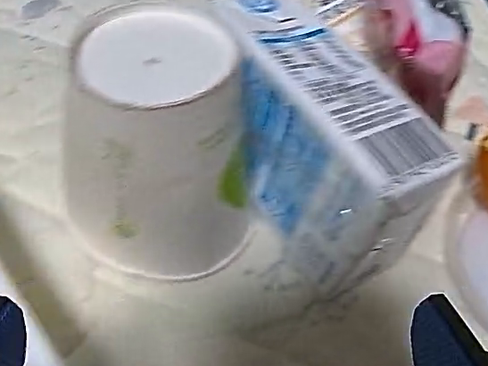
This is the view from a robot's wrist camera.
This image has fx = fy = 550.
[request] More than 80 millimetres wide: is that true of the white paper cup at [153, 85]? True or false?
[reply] False.
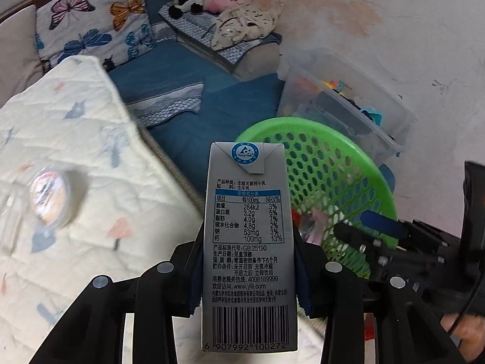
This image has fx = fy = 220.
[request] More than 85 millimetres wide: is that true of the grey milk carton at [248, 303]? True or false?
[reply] False.
